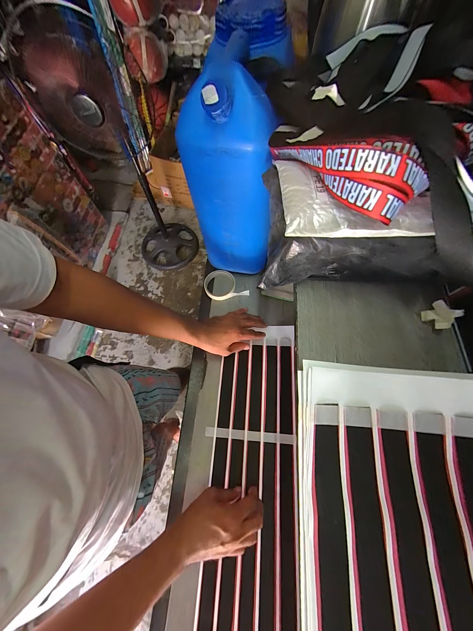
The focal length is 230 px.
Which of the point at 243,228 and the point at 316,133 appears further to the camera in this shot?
the point at 243,228

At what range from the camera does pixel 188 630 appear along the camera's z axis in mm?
398

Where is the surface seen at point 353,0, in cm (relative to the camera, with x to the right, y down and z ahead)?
(18.4, -49.6, 36.6)

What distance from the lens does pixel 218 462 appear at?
490 millimetres

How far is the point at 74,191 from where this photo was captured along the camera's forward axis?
143.0 cm

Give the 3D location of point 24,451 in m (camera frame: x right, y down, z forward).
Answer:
(-0.209, 0.134, 0.228)

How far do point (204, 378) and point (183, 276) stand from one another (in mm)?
1182

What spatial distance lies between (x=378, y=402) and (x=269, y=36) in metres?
0.588

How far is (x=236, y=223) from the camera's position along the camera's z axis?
49.3 centimetres

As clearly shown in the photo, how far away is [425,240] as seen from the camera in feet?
0.825

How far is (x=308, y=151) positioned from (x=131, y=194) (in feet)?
6.826

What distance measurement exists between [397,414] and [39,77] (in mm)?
1433

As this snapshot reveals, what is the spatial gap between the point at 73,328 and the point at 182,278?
2.409 ft

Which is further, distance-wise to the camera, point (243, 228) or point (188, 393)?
point (188, 393)

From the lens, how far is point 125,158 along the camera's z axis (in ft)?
6.698

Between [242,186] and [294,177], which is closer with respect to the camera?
[294,177]

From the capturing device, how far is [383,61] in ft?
0.996

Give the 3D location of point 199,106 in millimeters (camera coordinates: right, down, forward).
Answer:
(-52, -297, 330)

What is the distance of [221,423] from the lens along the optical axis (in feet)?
1.720

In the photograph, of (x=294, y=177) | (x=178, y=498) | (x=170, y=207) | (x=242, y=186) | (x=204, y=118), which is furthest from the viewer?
(x=170, y=207)

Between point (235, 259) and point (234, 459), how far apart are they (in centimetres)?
46.1

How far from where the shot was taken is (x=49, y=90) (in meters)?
0.866

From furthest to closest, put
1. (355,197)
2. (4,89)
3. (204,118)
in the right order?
(4,89)
(204,118)
(355,197)
